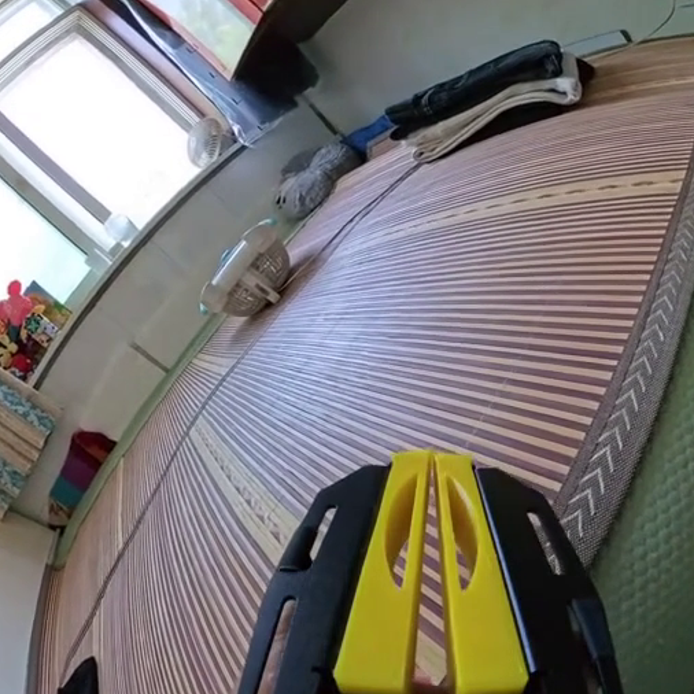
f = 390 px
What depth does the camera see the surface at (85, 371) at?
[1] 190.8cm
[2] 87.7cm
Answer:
[1] 190.8cm
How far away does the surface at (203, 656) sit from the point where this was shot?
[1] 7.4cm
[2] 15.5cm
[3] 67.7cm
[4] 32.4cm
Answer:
[4] 32.4cm
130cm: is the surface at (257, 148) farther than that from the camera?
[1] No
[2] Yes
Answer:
[2] Yes
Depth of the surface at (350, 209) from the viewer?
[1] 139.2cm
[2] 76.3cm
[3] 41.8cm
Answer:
[1] 139.2cm
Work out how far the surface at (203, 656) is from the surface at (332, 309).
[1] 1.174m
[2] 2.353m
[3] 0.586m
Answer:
[3] 0.586m
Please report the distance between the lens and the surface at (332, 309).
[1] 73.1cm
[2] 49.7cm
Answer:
[1] 73.1cm
